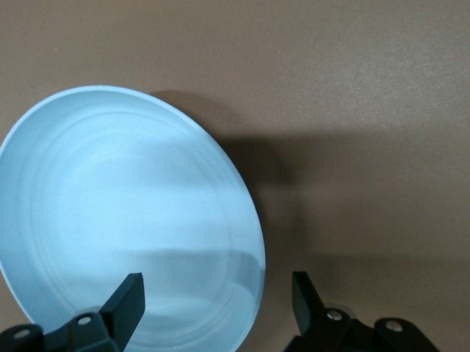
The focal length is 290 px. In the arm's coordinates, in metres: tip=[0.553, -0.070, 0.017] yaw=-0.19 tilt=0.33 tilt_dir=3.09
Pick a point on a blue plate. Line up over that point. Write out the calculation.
Blue plate: at (118, 187)
Spot straight below the gripper: (229, 265)
Error right in the image ~ -0.081 m
Error up in the image ~ 0.047 m
Image right, in the arm's axes = (cos(yaw), sin(yaw)) = (cos(-0.19), sin(-0.19)) = (0.982, -0.189)
Image up, in the arm's axes = (-sin(yaw), cos(yaw)) = (0.189, 0.982)
Move = error right * image right + error up * image up = -0.081 * (0.982, -0.189) + 0.047 * (0.189, 0.982) = (-0.071, 0.061) m
Goal = tip + move = (0.553, -0.070) + (-0.071, 0.061) = (0.482, -0.009) m
Length of the move = sqrt((-0.071)**2 + 0.061**2) = 0.094 m
Lined up before the move (within 0.02 m)? 0.094 >= 0.02, so no
